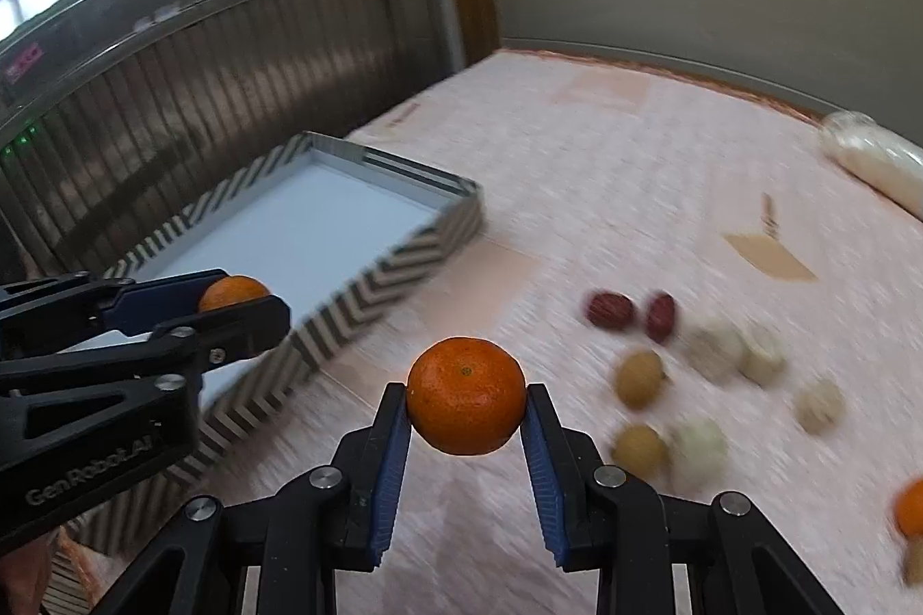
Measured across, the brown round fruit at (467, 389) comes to 3.2 centimeters.
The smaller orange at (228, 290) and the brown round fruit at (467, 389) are 9.8 centimeters apart.
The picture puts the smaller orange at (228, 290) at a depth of 14.1 centimeters.
